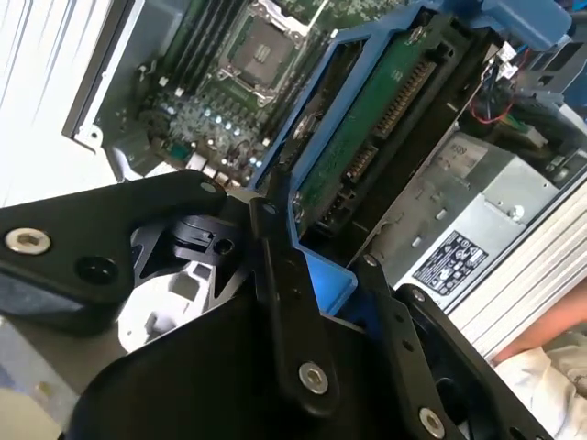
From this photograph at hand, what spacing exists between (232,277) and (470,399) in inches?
2.80

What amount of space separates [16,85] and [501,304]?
20.07 inches

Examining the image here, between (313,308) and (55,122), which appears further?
(55,122)

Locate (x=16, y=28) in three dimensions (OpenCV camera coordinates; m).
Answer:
(-0.215, -0.148, 0.281)

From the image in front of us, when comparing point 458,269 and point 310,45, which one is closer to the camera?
point 458,269

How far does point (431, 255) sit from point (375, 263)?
0.264 meters

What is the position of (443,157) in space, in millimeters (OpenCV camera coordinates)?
(180, -72, 430)

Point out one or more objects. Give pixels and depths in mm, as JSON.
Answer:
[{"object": "white core", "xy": [175, 297], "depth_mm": 582}]

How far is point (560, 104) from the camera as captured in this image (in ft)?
1.054

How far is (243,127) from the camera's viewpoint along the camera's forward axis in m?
0.459

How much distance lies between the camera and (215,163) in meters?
0.470

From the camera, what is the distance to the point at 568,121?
0.327 meters

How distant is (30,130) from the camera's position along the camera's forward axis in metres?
0.317

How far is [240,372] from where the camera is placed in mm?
69

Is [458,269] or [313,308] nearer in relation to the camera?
[313,308]

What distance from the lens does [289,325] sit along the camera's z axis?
0.243ft

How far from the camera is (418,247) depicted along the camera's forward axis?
380mm

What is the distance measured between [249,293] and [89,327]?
3.7cm
